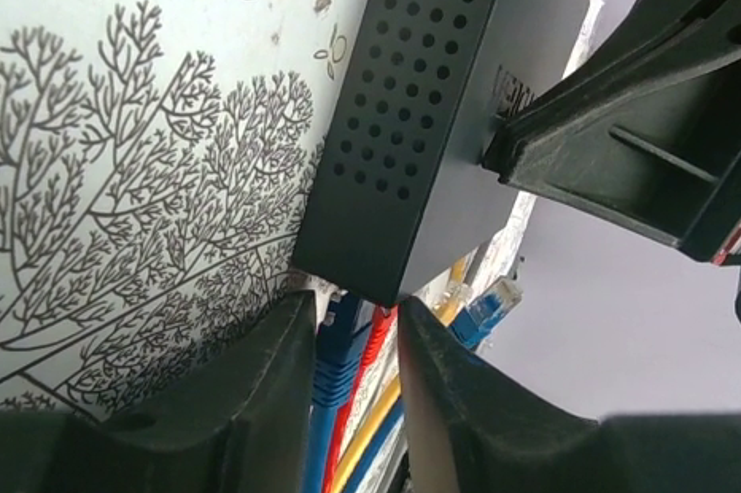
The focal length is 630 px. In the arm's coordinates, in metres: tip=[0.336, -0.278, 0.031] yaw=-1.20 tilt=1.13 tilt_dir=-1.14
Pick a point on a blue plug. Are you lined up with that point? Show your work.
Blue plug: at (336, 355)
Spot straight below the gripper: (353, 305)
Offset right in the image ≈ -0.008 m
Offset up in the image ≈ -0.011 m
Image right, in the arm's axes = (cos(yaw), sin(yaw)) = (cos(-1.20), sin(-1.20)) = (0.362, -0.932)
Image up, in the arm's axes = (-sin(yaw), cos(yaw)) = (0.932, 0.362)
Move = offset right · image right + offset up · image up = -0.008 · (0.362, -0.932) + (-0.011) · (0.932, 0.362) = (-0.013, 0.003) m
Target = tip + move = (0.336, -0.278) + (-0.013, 0.003) = (0.323, -0.275) m
Length of the move = √((-0.013)² + 0.003²) = 0.013 m
Lined up (within 0.02 m)? 0.013 < 0.02, so yes
